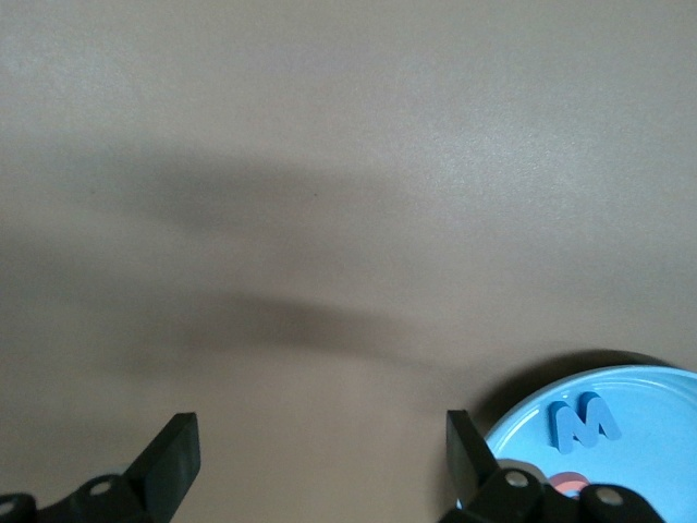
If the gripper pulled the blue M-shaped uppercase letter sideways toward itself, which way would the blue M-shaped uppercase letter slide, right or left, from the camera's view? Left
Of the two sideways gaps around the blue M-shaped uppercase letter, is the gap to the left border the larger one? Yes
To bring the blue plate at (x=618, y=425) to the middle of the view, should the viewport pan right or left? Right
